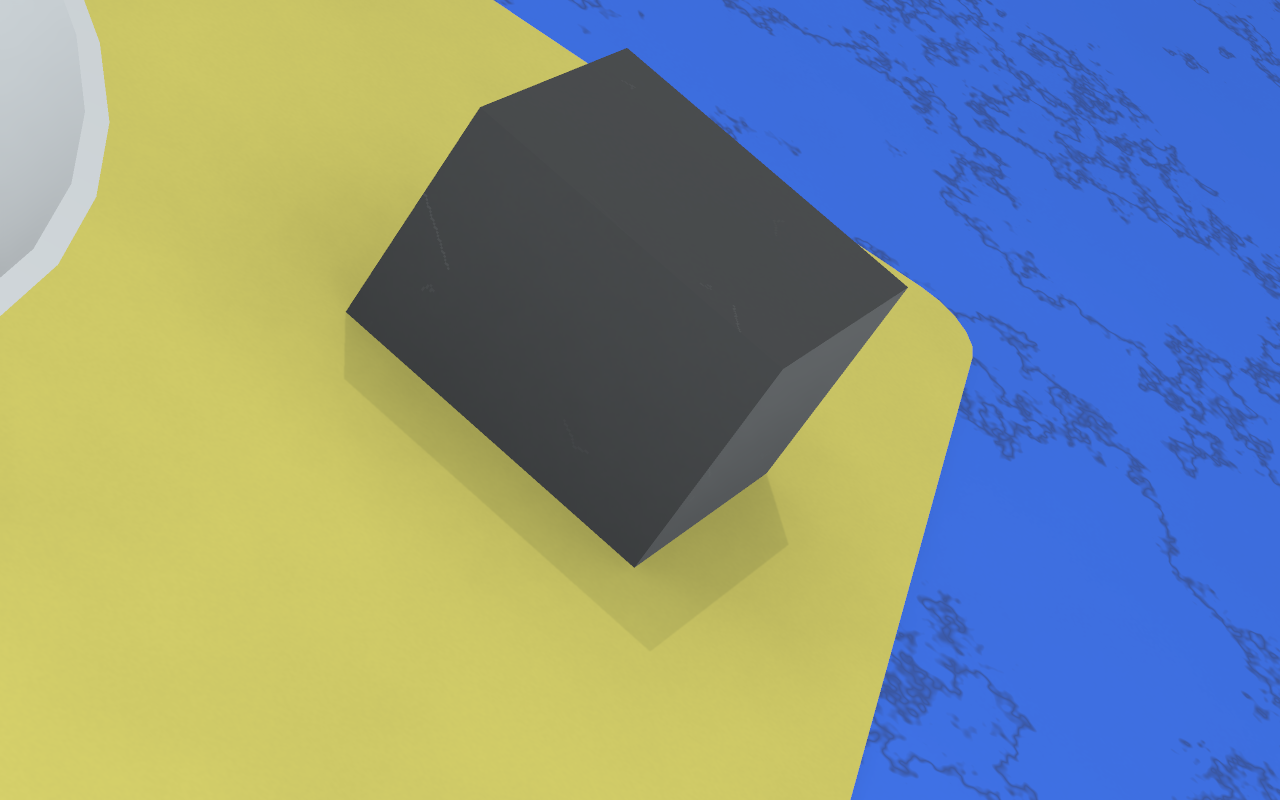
A string stretched from the block at column 623, row 299 to point column 977, row 566 would measure 10 centimetres.
The block at column 623, row 299 lies at roughly 46 centimetres from the camera.
As far as I can tell, point column 495, row 713 is 43 centimetres from the camera.
The estimated depth of point column 472, row 337 from the camera is 48 centimetres.
The distance between the camera and point column 88, row 438 comes out to 43 centimetres.
As far as I can tell, point column 977, row 566 is 53 centimetres from the camera.
